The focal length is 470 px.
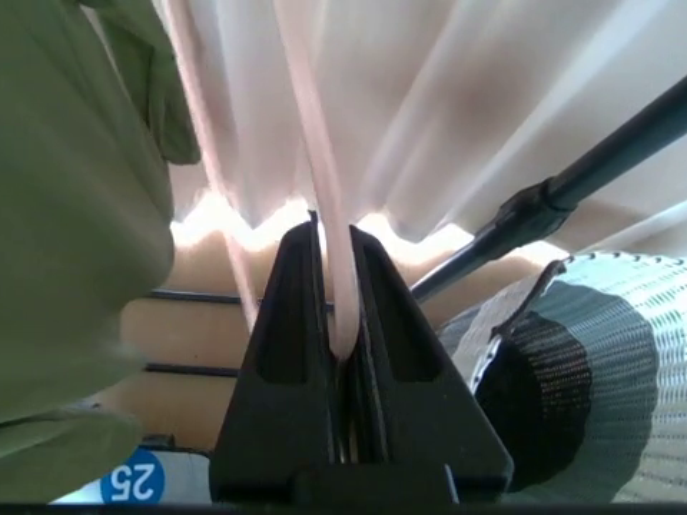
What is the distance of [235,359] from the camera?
976 mm

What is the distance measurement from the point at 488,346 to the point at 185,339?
2.033 feet

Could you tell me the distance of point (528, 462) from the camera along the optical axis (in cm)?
95.5

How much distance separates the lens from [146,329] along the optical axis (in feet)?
3.112

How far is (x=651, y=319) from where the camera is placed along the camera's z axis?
2.628 feet

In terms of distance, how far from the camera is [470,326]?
796mm

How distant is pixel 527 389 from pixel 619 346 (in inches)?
9.02

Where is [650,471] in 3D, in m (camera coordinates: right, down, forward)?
(0.434, 0.305, 0.708)

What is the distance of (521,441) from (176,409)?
0.722m

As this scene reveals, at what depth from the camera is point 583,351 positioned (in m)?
0.962

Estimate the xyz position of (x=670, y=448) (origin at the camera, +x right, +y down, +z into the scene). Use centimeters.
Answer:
(45.6, 26.9, 70.2)

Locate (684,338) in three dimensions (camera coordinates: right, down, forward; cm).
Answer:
(51.3, 12.3, 75.8)

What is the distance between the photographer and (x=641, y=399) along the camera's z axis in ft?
2.632

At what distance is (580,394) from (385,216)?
51.6cm

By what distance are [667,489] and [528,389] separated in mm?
380

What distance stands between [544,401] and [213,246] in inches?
30.59

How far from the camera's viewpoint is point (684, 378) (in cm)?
74.2

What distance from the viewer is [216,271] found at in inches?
39.01
